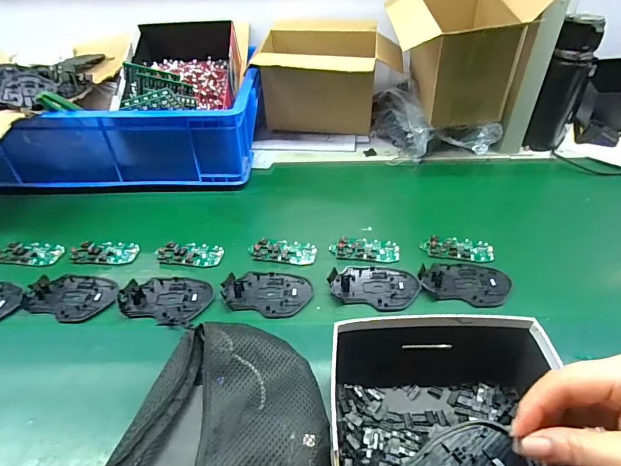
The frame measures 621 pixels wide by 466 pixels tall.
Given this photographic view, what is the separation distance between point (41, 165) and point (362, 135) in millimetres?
613

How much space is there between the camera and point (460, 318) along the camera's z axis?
14.67 inches

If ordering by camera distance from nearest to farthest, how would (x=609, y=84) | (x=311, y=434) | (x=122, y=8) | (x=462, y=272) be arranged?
1. (x=311, y=434)
2. (x=462, y=272)
3. (x=609, y=84)
4. (x=122, y=8)

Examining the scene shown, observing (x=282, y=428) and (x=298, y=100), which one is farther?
(x=298, y=100)

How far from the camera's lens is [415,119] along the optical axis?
2.414 ft

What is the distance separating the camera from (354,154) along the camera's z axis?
2.621ft

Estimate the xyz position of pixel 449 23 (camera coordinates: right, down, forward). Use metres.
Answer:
(0.282, -0.425, 0.805)

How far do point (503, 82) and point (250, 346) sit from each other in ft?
1.898

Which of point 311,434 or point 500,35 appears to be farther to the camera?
point 500,35

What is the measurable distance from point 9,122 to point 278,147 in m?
0.446

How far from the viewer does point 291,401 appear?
0.375m

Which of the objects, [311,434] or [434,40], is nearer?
[311,434]

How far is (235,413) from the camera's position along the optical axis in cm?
36.3

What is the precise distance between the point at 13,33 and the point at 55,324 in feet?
2.620

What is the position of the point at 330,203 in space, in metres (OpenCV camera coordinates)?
(0.035, -0.052, 0.690)

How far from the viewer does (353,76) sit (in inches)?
28.75

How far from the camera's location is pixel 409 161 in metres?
0.761

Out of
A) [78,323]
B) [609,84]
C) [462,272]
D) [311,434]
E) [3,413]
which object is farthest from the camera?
[609,84]

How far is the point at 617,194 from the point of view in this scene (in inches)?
26.75

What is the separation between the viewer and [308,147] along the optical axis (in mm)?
823

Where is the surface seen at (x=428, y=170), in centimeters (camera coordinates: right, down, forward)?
(23.1, -12.2, 77.8)

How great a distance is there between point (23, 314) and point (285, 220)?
37.8 cm

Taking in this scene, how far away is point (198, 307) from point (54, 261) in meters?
0.246
